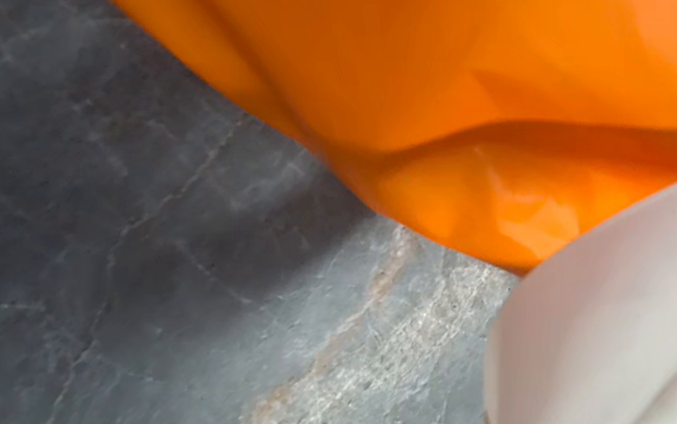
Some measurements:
Q: Looking at this photo, is pixel (372,398) or pixel (85,391) farther from where the picture was taken? Use a full sentence.
A: Seen from the camera, of pixel (372,398) and pixel (85,391) the further one is pixel (372,398).
Q: I wonder if pixel (358,386) is further away from the camera than pixel (57,380).
A: Yes
Q: How far apart, point to point, are pixel (57,380) and pixel (142,54)? Use a full sentence.
A: The straight-line distance between pixel (57,380) and pixel (142,54) is 7.0 centimeters.
Q: distance from camera to pixel (142,54)? Use a full sentence.
A: Pixel (142,54) appears at a camera distance of 12.8 centimeters.
Q: Guess how far pixel (105,209) is from the lens. Use a full sentence.
A: Measured from the camera, pixel (105,209) is 13.0 centimeters away.
